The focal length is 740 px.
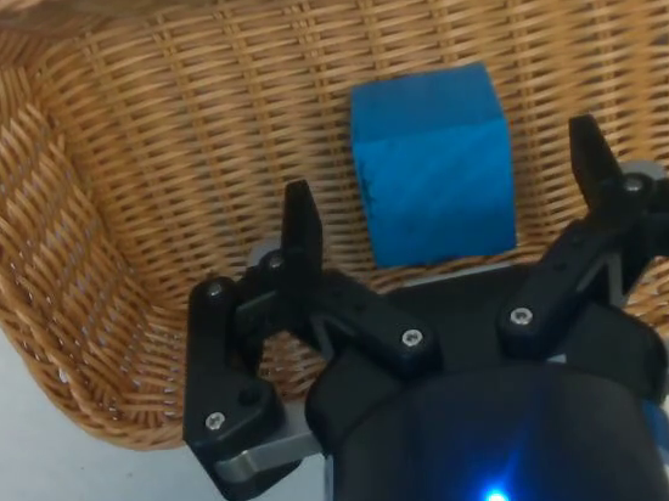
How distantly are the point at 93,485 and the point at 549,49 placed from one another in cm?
33.2

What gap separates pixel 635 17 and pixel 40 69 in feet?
0.71

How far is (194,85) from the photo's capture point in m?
0.28

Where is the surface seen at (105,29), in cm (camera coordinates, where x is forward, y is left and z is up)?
(26.9, 8.1, 7.8)

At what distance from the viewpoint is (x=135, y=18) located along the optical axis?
26.6 centimetres

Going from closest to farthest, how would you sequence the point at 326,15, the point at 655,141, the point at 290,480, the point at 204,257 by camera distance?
1. the point at 326,15
2. the point at 655,141
3. the point at 204,257
4. the point at 290,480

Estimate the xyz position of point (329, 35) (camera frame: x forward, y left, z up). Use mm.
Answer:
(271, 2, 78)

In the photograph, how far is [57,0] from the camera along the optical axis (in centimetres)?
21.9

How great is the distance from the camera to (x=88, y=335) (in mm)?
301

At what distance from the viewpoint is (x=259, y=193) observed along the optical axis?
30.4 cm

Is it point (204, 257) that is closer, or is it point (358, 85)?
point (358, 85)

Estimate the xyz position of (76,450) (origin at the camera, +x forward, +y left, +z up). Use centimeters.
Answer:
(40.5, 14.0, -10.9)

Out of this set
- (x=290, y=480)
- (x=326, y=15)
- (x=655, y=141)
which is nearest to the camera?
(x=326, y=15)

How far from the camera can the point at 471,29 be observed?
268mm

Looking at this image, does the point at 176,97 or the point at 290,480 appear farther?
the point at 290,480

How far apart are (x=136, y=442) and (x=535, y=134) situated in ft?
0.67

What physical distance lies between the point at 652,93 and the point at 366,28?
0.11m

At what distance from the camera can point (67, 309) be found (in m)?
0.29

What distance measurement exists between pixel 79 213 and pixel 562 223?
19.7cm

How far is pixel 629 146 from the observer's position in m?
0.29

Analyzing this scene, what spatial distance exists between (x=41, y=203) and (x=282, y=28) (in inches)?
4.38

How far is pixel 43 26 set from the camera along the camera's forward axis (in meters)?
0.25

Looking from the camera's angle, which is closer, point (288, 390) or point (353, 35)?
point (353, 35)
